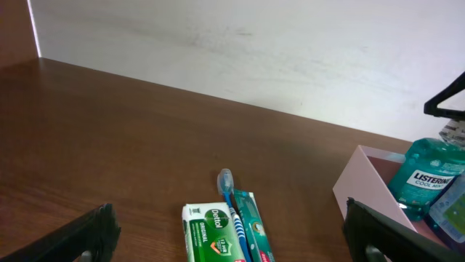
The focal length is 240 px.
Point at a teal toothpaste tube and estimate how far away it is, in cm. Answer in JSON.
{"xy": [257, 240], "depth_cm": 26.3}
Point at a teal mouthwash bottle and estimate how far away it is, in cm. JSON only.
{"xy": [433, 164], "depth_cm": 30.1}
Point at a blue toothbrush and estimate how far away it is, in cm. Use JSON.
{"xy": [225, 182], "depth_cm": 33.0}
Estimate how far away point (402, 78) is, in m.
0.558
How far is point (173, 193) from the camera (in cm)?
32.0
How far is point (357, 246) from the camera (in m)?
0.086
